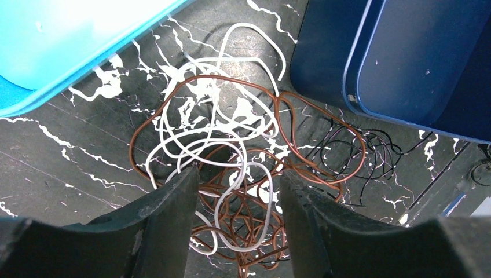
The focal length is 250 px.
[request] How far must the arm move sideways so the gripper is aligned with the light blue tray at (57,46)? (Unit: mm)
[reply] left: 88 mm
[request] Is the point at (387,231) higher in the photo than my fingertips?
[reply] no
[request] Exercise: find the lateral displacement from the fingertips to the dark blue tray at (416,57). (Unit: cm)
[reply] right: 15.0 cm
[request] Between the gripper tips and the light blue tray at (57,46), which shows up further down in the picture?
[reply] the gripper tips
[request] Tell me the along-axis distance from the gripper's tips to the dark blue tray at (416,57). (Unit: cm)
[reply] 10.6 cm
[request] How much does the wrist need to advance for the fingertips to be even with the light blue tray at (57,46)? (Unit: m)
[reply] 0.032 m
